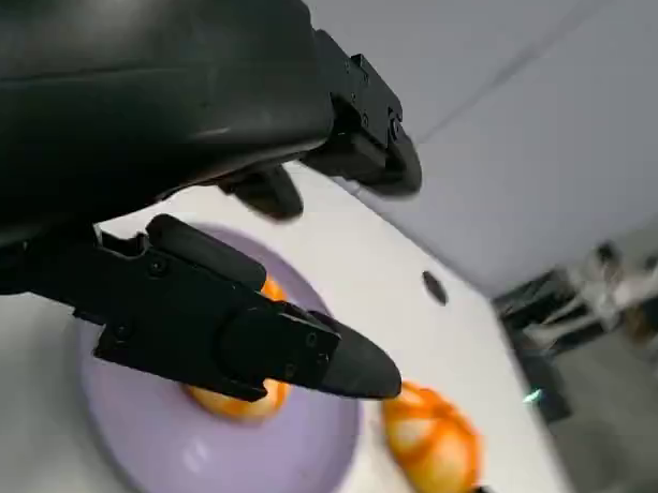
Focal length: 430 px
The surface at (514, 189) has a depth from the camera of 49.1 cm.
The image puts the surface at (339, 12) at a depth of 38.3 cm.
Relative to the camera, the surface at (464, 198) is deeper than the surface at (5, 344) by 31.7 cm.
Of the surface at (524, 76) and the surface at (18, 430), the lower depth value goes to the surface at (18, 430).
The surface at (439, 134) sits 45.3 cm from the camera.
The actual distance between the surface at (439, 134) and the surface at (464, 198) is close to 9.4 cm.
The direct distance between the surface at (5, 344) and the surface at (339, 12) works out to 35.8 cm.
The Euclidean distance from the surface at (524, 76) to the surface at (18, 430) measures 46.0 cm.
